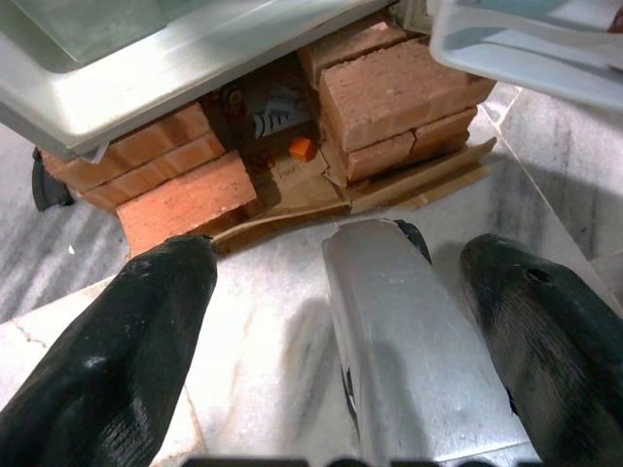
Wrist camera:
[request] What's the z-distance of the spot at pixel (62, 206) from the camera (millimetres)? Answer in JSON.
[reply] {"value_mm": 665}
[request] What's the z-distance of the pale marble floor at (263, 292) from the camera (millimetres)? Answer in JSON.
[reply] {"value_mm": 604}
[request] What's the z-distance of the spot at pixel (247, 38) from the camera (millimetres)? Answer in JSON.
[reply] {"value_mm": 442}
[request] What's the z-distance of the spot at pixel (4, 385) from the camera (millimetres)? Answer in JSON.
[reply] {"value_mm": 600}
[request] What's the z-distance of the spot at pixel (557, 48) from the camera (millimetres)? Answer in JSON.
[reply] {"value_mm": 355}
